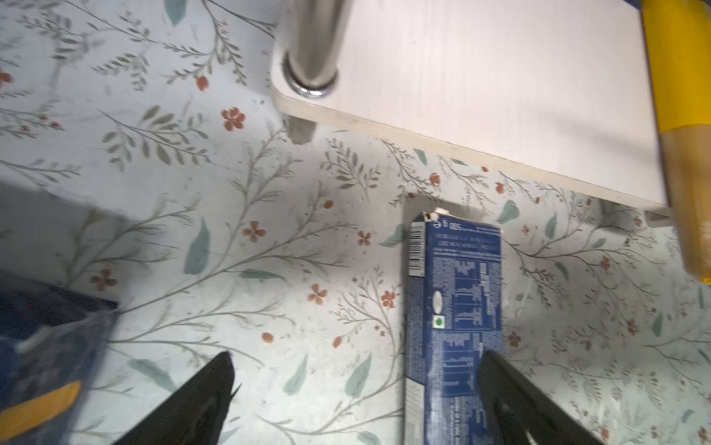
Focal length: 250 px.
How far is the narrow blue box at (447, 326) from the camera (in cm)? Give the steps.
Physical size ≈ 7.2 cm
Edge pixels: (407, 326), (501, 328)
Size in pixels = √((501 − 407)² + (328 − 326)²) = 94 px
Depth = focal length × physical size / size in pixels = 250 × 7.2 / 94 = 19.1 cm
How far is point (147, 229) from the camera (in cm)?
15.8
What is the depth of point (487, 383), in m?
0.09
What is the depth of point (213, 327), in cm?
16.2
